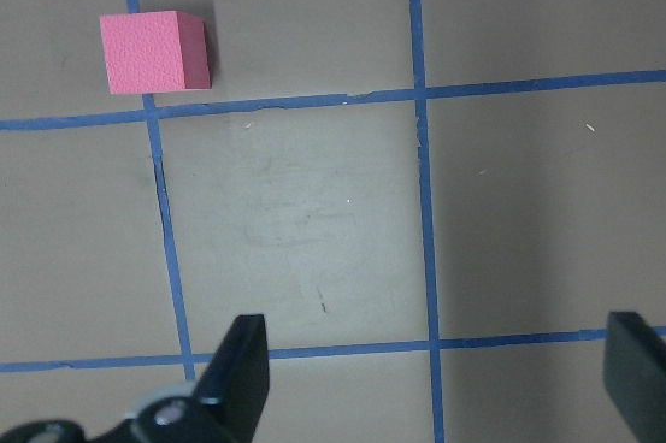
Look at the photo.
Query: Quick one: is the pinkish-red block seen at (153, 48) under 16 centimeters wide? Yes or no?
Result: yes
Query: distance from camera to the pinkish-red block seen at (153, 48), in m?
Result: 0.432 meters
